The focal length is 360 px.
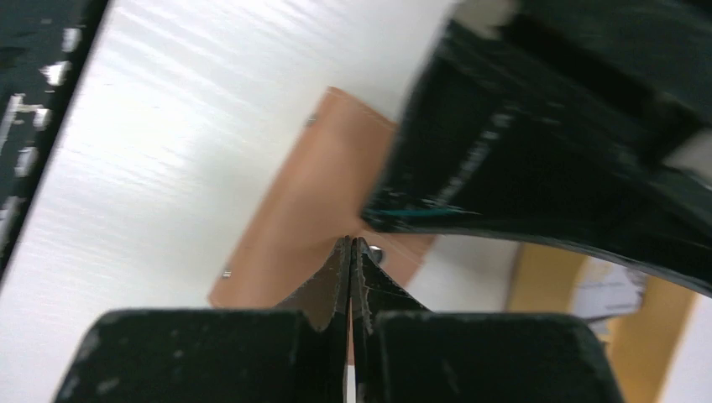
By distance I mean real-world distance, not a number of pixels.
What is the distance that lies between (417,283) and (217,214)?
0.110 meters

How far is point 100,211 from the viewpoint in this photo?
14.1cm

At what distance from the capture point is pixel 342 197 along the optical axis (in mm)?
152

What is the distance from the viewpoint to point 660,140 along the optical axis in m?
0.067

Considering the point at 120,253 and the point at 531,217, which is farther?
the point at 120,253

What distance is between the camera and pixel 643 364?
237 mm

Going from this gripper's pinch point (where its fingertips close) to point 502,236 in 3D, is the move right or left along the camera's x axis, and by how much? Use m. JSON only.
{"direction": "right", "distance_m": 0.046}

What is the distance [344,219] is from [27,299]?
129mm

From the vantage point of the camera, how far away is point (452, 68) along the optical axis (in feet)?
0.281

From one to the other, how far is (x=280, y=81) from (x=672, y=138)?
127 mm

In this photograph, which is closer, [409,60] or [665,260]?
[665,260]

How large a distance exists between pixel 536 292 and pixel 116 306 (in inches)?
8.04

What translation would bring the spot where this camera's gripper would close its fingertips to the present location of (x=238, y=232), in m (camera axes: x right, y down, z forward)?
(-0.049, -0.003, 0.011)

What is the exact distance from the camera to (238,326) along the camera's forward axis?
0.033 meters

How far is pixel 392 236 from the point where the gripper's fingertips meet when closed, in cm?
2.1

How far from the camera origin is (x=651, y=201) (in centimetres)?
8.0

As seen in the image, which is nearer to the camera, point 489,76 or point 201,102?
point 489,76

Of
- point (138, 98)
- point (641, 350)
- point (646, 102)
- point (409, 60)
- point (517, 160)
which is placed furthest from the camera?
point (641, 350)

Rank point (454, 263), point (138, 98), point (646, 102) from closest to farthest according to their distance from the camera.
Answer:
point (646, 102) < point (138, 98) < point (454, 263)

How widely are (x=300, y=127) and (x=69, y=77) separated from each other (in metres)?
0.083

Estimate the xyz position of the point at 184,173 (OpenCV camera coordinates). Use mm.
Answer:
(-69, -12, 147)

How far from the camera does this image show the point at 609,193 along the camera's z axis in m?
0.087

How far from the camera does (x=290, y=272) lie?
0.156 meters

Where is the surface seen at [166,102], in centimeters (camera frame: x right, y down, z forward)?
(-7.2, -3.9, 13.8)

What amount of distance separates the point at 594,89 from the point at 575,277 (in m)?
0.134

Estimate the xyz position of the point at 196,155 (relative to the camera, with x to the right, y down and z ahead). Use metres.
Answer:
(-0.064, -0.019, 0.147)

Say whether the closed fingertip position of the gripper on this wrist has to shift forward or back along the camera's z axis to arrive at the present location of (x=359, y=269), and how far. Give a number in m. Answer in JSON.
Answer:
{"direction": "back", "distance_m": 0.045}
